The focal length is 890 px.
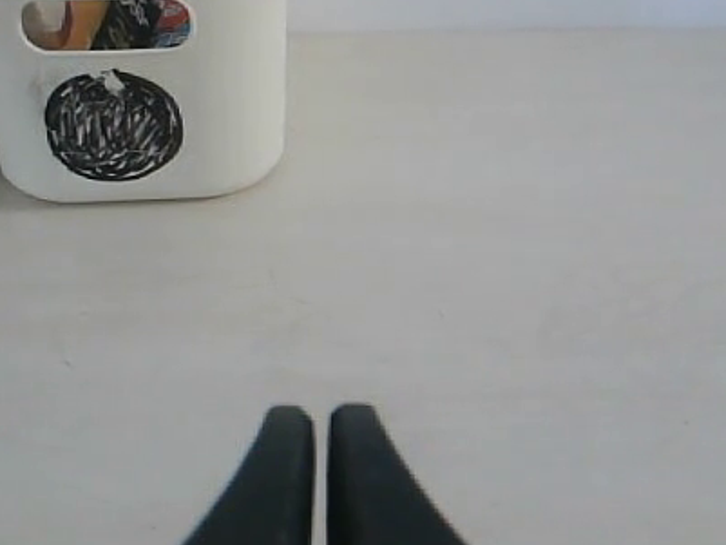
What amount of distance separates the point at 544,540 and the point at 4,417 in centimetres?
21.4

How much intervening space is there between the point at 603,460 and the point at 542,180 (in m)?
0.199

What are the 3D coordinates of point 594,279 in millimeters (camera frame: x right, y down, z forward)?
(111, 3, 432)

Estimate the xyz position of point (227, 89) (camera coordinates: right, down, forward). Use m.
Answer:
(-0.067, -0.091, 0.438)

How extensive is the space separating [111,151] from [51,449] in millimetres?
168

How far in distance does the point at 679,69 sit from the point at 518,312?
29.5 cm

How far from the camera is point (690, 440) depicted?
35.6 cm

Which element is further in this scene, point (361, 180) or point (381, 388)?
point (361, 180)

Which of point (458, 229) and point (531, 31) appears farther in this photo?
point (531, 31)

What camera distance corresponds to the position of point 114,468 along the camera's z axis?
0.340 meters

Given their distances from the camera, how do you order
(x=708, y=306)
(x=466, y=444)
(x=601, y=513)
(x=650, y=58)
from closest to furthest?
(x=601, y=513), (x=466, y=444), (x=708, y=306), (x=650, y=58)

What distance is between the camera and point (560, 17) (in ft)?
2.163

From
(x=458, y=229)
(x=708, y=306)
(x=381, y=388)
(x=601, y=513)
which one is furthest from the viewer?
(x=458, y=229)

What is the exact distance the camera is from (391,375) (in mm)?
380

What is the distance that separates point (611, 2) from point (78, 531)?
0.524 m

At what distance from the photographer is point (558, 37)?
658mm

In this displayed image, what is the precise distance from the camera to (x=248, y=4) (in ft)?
1.353

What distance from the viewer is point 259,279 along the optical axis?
1.410ft

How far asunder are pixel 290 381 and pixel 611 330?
14.5 centimetres

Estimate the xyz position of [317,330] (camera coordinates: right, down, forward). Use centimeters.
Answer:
(-2.0, 2.6, 40.2)

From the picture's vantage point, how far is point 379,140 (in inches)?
21.14

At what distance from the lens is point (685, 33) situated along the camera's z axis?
0.665 meters

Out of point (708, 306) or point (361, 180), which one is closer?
point (708, 306)
